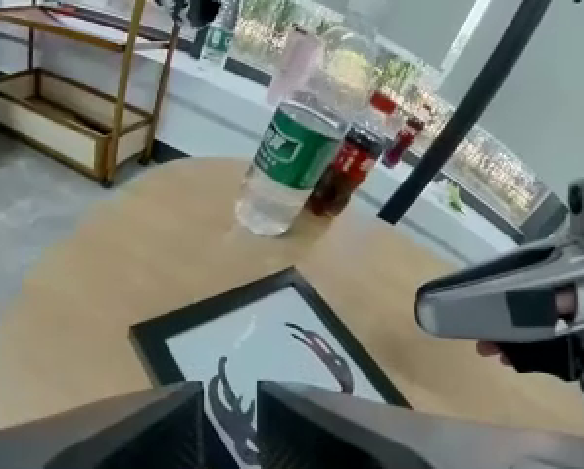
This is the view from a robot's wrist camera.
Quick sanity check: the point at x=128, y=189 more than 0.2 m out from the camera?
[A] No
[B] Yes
B
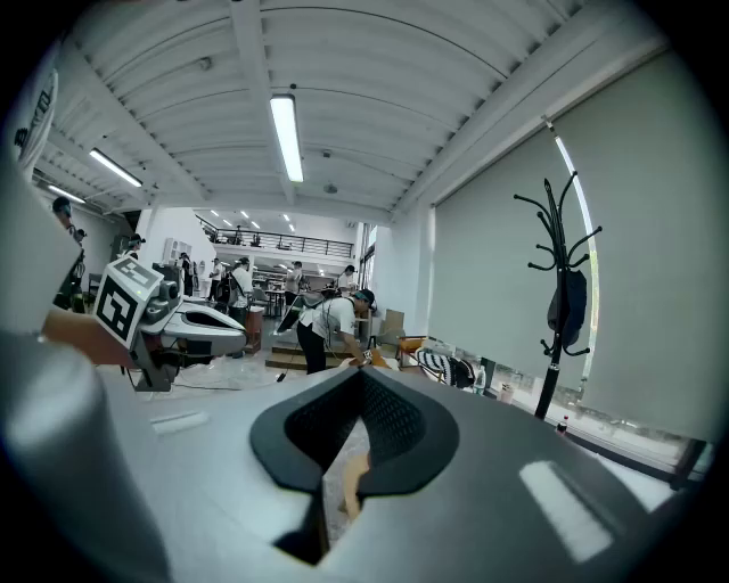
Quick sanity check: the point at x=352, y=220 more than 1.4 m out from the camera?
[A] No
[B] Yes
B
